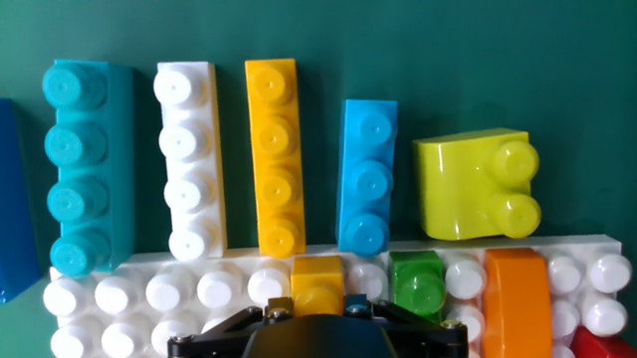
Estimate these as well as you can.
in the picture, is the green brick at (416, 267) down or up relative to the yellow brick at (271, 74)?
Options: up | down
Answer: down
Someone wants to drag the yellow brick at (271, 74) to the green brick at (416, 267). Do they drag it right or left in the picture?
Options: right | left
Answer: right
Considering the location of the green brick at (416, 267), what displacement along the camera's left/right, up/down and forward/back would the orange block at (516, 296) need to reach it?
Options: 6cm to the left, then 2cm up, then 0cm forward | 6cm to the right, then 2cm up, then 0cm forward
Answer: 6cm to the left, then 2cm up, then 0cm forward
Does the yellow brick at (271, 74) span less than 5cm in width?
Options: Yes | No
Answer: Yes
